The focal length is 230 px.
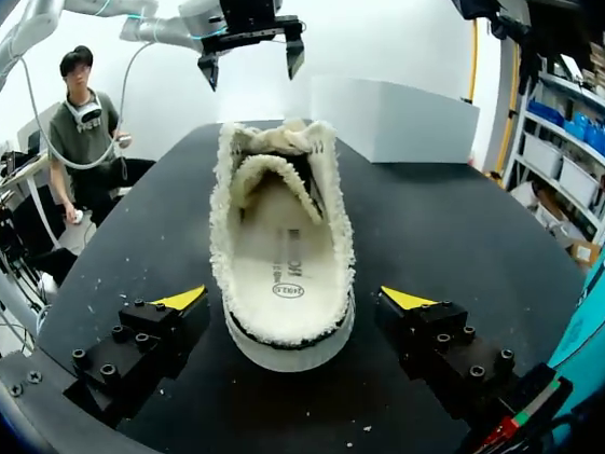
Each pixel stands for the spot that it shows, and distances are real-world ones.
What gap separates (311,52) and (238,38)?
46.33 inches

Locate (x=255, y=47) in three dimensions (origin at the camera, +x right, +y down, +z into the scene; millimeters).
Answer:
(-268, -1026, 994)

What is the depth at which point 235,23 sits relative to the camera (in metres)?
0.201

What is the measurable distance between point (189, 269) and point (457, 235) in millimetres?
270

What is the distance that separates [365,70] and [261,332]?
1551mm

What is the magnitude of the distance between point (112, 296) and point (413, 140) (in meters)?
0.472

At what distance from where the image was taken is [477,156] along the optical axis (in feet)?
5.215

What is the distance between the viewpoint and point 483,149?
1491mm

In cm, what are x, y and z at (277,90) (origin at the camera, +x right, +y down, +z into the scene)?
(-14.5, -81.4, 117.8)

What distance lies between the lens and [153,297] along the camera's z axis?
14.0cm

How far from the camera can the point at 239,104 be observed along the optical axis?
1.198 meters

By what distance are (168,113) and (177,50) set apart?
429mm

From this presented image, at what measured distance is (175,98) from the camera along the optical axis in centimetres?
109.7

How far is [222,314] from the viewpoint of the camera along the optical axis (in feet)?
0.456

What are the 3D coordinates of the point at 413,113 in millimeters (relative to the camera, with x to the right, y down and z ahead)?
(194, -191, 324)

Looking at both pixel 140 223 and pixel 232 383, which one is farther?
pixel 140 223

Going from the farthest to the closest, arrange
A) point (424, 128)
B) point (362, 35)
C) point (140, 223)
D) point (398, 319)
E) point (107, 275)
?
1. point (362, 35)
2. point (424, 128)
3. point (140, 223)
4. point (107, 275)
5. point (398, 319)

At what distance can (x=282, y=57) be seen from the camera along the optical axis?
1.055 metres

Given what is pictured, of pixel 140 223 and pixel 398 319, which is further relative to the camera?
pixel 140 223

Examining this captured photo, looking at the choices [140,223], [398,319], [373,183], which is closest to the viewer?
[398,319]

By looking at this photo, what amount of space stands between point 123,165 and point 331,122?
1161 millimetres

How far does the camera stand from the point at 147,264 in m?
0.165

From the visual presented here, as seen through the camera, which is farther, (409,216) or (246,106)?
(246,106)
